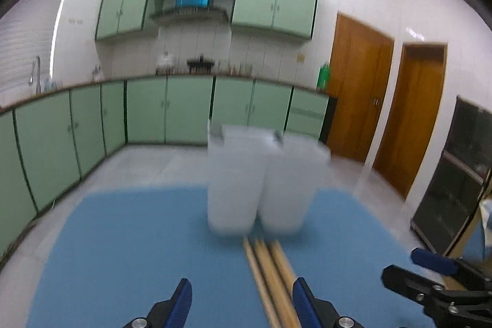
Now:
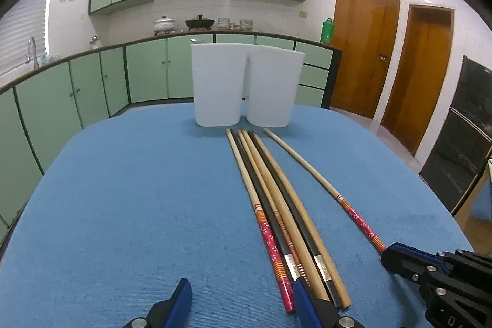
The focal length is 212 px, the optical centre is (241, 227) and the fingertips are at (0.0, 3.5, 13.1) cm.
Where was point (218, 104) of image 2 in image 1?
[234, 210]
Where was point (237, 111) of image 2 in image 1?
[253, 217]
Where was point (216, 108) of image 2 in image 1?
[232, 215]
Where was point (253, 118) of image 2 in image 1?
[268, 222]
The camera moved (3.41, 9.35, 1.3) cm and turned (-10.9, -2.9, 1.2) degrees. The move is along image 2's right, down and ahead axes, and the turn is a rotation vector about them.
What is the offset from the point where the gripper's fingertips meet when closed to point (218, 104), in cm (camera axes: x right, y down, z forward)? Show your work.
In image 1: (234, 210)
Lens distortion: too large to triangulate
Estimated depth ≈ 24.6 cm
Right of the camera ≈ -3.1 cm
Down from the camera ≈ -16.3 cm
From the fingertips = (right, down, depth) - fingertips = (-3.1, -16.3, 24.6) - (0.0, 3.5, 13.1) = (-3.1, -19.8, 11.5) cm
If I closed now, would that point be between the fingertips? no
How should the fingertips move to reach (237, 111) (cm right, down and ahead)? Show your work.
In image 1: (253, 217)
Lens distortion: too large to triangulate
Estimated depth ≈ 26.5 cm
Right of the camera ≈ -0.6 cm
Down from the camera ≈ -16.2 cm
From the fingertips = (right, down, depth) - fingertips = (-0.6, -16.2, 26.5) - (0.0, 3.5, 13.1) = (-0.6, -19.7, 13.4) cm
If I closed now, would that point be between the fingertips? no
